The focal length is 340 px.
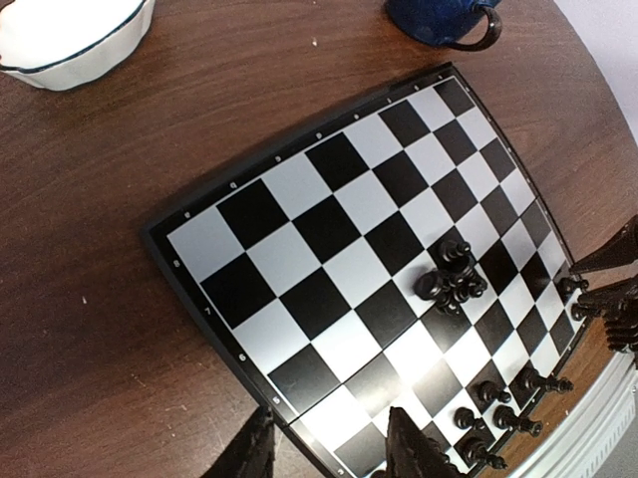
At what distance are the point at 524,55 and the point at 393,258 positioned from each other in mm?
332

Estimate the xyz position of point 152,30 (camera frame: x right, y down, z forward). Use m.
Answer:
(-0.140, -0.174, 0.203)

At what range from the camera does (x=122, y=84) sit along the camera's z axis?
192 mm

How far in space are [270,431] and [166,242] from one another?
0.128 meters

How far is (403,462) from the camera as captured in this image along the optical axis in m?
0.069

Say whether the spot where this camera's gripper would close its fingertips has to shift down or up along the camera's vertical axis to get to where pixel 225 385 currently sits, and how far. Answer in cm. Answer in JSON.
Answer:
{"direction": "down", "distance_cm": 3.0}

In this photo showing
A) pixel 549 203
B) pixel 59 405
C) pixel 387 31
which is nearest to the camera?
pixel 59 405

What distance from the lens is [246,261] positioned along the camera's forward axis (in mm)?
184

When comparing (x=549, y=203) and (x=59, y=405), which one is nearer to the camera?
(x=59, y=405)

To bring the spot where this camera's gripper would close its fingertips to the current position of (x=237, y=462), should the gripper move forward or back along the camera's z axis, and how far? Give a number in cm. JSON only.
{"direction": "back", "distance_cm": 3.0}

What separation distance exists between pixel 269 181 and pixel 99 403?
0.177m

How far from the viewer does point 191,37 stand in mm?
211

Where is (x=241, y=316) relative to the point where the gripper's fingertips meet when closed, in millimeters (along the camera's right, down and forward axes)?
(-49, -16, 86)

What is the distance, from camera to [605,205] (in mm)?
316

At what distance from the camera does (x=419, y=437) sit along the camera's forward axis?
73mm

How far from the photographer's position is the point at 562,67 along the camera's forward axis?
0.342 meters

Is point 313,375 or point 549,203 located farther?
point 549,203

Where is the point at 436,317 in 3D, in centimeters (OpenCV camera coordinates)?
(7.1, 4.5, 20.9)

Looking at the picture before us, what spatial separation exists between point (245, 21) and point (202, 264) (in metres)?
0.199

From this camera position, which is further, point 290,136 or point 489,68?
point 489,68

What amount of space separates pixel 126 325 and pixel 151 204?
7.6cm

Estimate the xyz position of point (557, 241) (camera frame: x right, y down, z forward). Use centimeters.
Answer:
(20.6, -0.6, 25.4)

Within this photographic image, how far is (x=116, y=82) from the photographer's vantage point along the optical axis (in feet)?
0.628

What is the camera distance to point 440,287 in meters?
0.193

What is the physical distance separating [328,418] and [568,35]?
0.629 metres

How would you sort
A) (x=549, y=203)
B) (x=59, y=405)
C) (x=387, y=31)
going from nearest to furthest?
(x=59, y=405) → (x=387, y=31) → (x=549, y=203)

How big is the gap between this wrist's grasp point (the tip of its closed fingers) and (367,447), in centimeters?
11.9
